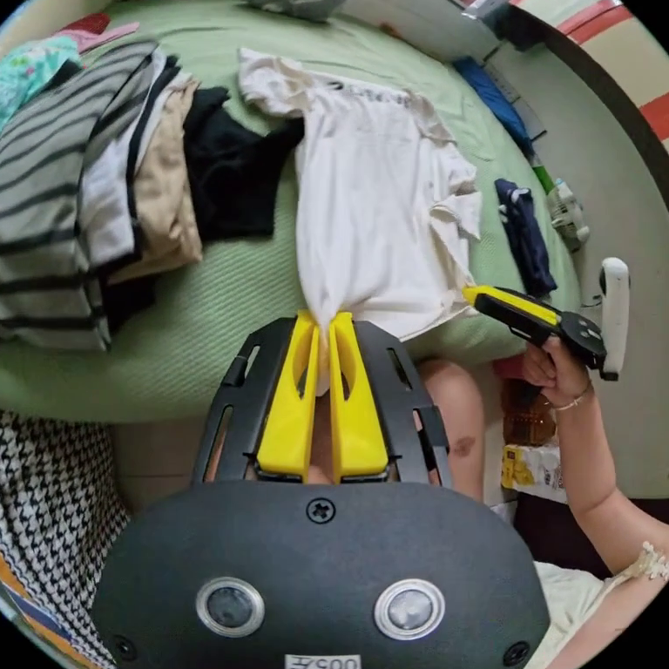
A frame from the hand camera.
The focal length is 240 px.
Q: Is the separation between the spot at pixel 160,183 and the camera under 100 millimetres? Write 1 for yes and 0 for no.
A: 0
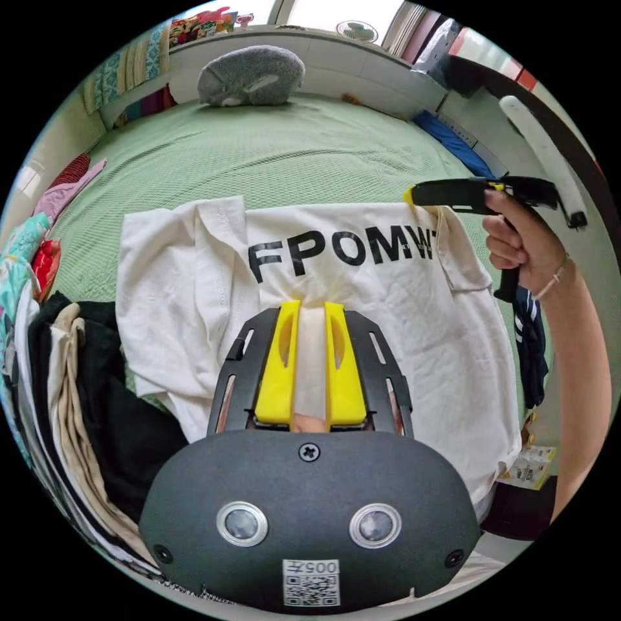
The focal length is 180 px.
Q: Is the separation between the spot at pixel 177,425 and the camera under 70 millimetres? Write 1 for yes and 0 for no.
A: 0
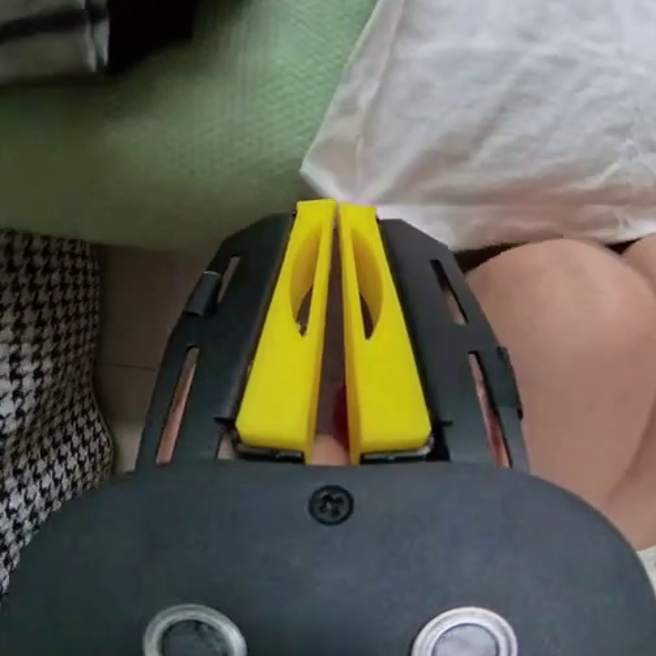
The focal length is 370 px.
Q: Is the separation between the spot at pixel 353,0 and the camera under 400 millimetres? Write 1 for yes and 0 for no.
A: 1
